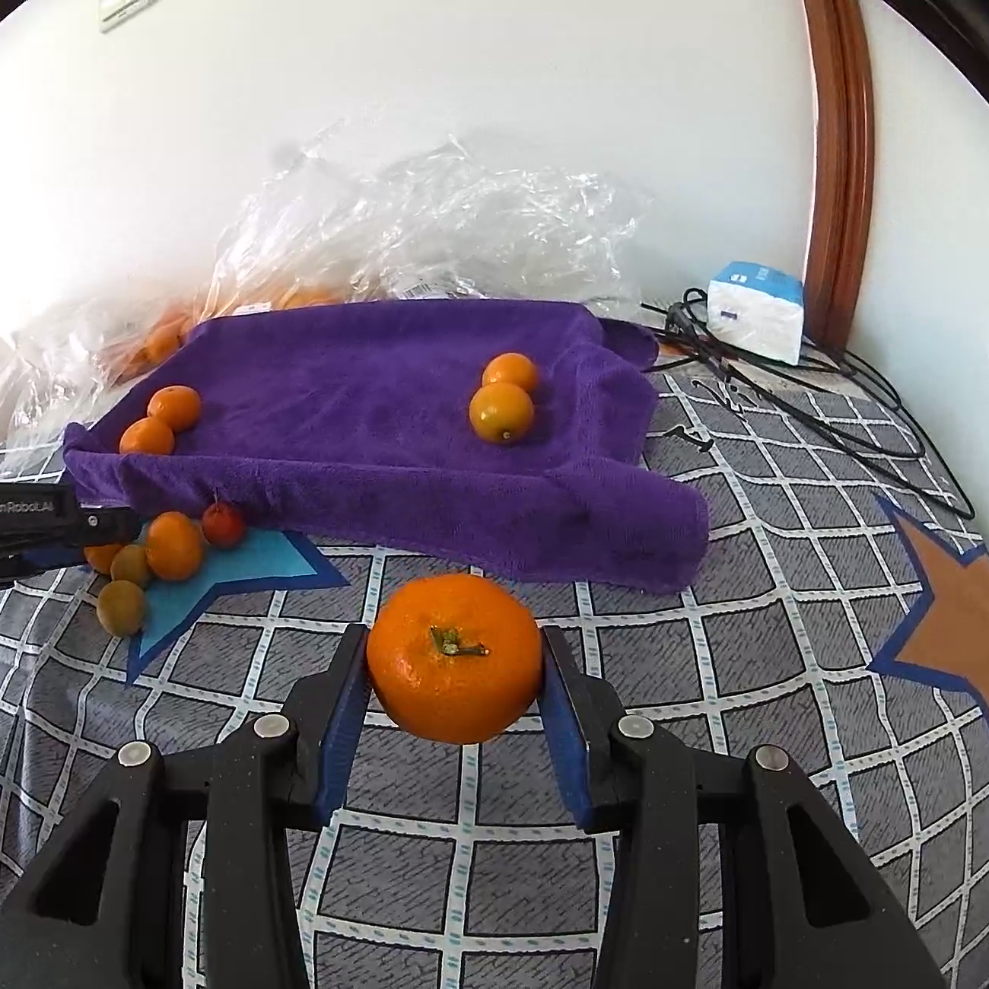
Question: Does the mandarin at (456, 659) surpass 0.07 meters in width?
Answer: nope

